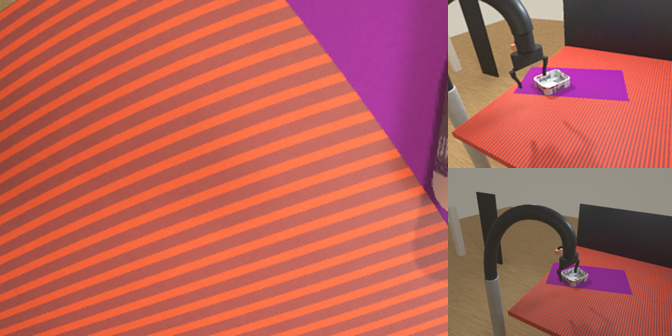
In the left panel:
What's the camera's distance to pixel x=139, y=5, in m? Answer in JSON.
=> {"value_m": 0.239}
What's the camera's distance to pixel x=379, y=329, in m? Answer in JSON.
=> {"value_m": 0.240}
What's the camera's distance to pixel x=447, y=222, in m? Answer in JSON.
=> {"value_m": 0.224}
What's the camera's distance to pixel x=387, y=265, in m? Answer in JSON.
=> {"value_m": 0.234}
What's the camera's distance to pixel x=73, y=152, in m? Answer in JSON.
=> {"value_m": 0.258}
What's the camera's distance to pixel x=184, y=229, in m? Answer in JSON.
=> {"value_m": 0.253}
